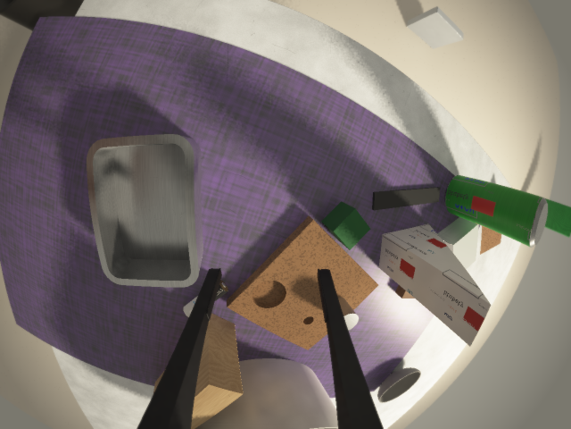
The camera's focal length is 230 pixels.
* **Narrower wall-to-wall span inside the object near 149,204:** 70 millimetres
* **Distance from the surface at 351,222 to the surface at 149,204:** 170 millimetres
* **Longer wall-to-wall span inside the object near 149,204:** 99 millimetres
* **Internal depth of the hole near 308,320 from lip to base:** 7 millimetres
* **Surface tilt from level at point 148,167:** 0°
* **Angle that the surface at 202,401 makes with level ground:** 0°
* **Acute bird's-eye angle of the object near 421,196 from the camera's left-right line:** 3°
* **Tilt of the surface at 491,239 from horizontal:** 17°
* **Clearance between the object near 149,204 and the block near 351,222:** 108 millimetres
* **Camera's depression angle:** 69°
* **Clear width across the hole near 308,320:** 12 millimetres
